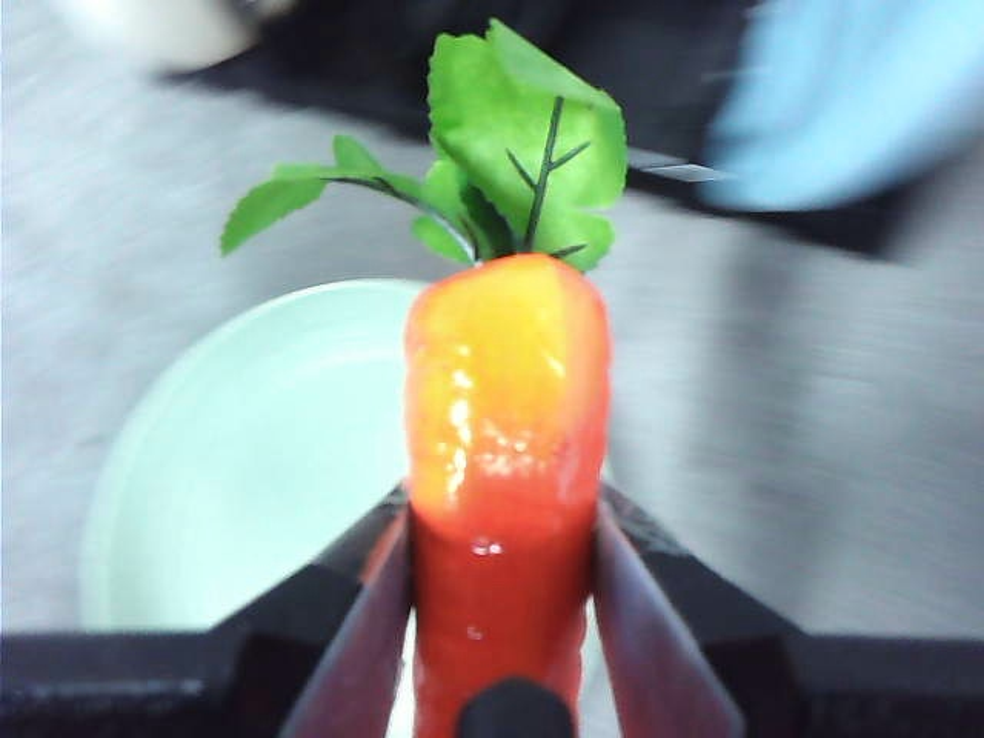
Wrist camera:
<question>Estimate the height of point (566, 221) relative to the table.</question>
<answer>5.9 inches</answer>
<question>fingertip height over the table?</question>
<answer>5.1 inches</answer>
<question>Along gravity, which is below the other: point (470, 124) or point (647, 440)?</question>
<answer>point (647, 440)</answer>
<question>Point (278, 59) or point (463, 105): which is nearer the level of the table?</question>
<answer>point (278, 59)</answer>
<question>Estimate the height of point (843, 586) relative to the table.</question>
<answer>0.0 inches</answer>
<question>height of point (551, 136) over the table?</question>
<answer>6.2 inches</answer>
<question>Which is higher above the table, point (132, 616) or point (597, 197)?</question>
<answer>point (597, 197)</answer>
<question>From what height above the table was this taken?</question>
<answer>10.2 inches</answer>
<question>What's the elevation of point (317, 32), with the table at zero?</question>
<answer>1.0 inches</answer>
